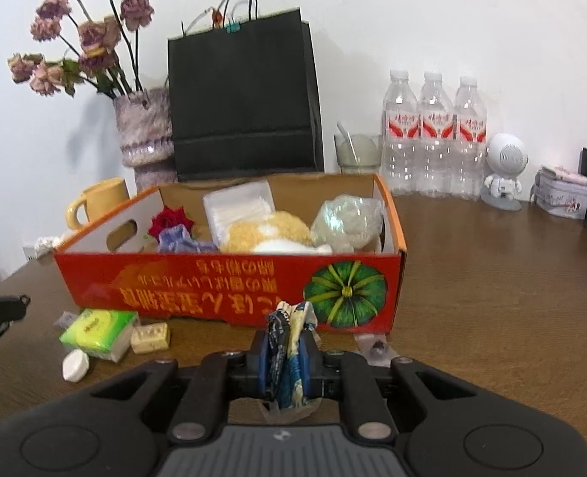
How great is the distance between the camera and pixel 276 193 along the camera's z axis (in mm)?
433

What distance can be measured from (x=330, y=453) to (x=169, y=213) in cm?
39.2

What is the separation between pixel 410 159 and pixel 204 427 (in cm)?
54.0

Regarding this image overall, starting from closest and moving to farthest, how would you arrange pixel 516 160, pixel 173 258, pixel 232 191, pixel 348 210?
pixel 173 258
pixel 348 210
pixel 232 191
pixel 516 160

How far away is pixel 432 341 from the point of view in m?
0.217

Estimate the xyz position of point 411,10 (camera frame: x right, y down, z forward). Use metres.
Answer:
(0.216, -0.420, 0.435)

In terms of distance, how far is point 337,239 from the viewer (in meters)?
0.317

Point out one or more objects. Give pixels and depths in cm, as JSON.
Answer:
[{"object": "crumpled blue-and-white wrapper", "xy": [288, 347], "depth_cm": 12.2}, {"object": "white wall", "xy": [430, 12], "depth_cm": 42.7}, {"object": "red box", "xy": [222, 293], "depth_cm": 23.6}, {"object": "brown tabletop", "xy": [495, 317], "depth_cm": 23.1}]

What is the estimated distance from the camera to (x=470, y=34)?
425 mm

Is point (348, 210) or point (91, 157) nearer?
point (348, 210)

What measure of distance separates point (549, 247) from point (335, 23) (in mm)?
512

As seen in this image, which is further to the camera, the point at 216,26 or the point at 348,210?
the point at 216,26

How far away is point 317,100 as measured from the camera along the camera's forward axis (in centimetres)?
54.0

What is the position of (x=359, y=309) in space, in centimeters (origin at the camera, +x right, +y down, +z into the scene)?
(4.8, 5.1, 22.1)

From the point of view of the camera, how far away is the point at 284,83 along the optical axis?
44.6 centimetres

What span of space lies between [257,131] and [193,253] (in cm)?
32.7

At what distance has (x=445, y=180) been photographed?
517mm

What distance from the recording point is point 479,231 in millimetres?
392
